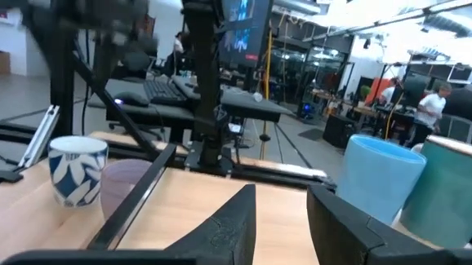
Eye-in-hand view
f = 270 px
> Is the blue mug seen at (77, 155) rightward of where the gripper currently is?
no
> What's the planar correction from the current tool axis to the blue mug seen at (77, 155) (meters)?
0.303 m to the left / 0.102 m down
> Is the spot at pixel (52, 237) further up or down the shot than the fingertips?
down
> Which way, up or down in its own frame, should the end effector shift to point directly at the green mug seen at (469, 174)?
down
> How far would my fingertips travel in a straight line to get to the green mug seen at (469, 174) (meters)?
around 0.285 m
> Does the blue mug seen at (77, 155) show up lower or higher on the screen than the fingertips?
higher
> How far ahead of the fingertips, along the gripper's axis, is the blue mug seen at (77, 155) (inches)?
around 11.5 in
